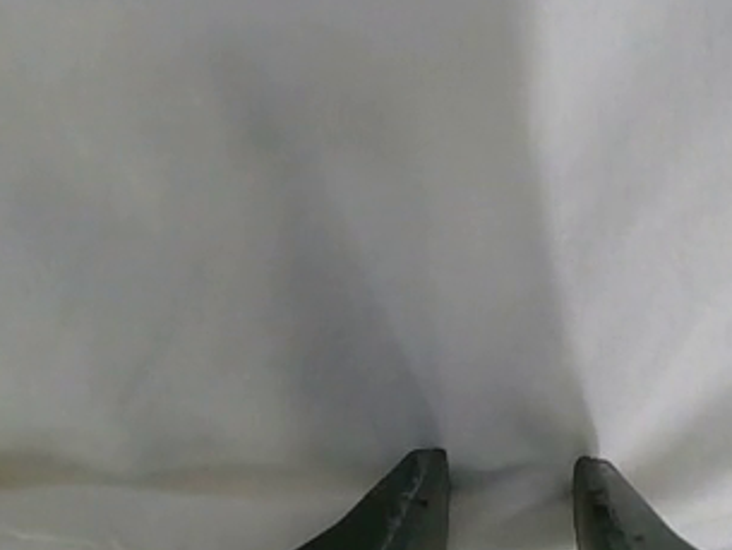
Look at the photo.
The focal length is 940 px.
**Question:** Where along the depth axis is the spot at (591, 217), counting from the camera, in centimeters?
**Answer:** 13.3 cm.

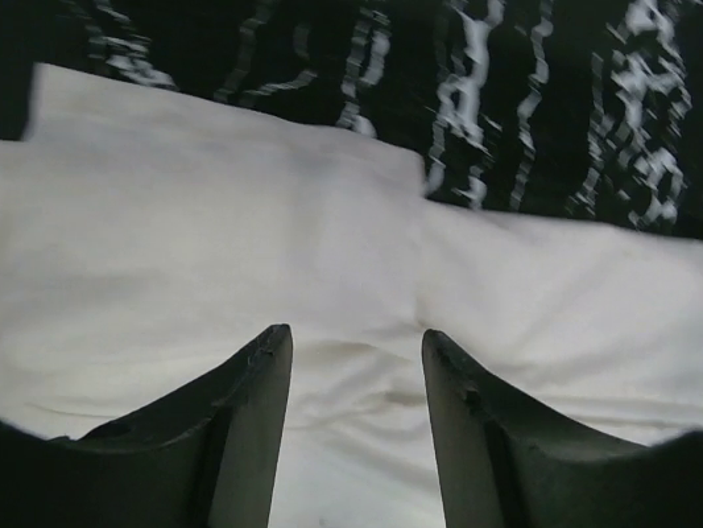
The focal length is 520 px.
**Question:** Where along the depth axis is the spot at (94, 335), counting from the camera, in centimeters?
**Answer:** 24.9 cm.

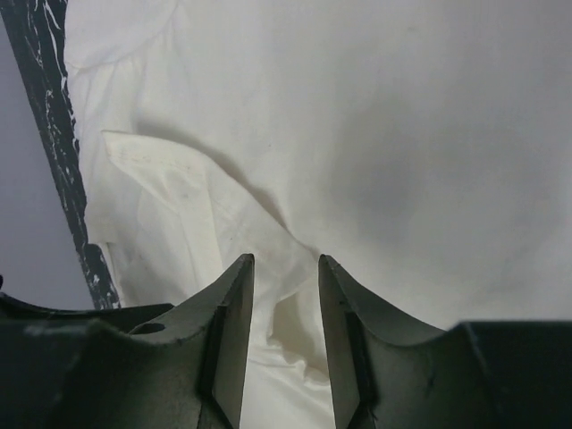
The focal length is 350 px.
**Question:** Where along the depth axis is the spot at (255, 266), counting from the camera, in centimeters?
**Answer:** 21.6 cm.

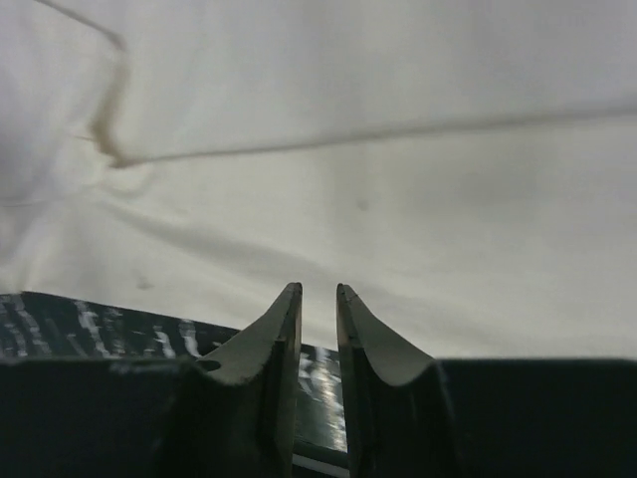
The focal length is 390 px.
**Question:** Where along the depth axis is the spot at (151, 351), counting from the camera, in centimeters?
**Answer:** 34.4 cm.

